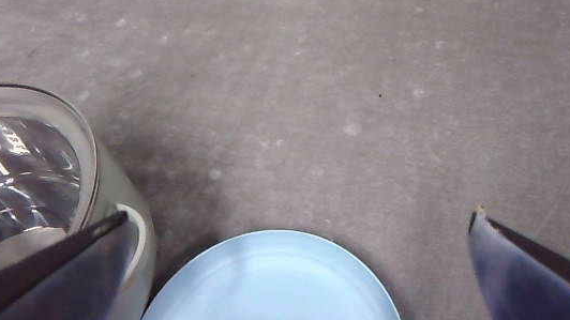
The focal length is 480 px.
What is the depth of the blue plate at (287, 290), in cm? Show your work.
Actual span: about 18.6 cm
Edges: (148, 309), (395, 309)
Span in the image = 395 - 148 = 247 px
Depth = focal length * actual span / span in the image = 480 * 18.6 / 247 = 36.1 cm
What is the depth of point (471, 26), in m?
0.587
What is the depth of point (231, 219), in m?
0.441
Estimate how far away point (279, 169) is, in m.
0.474
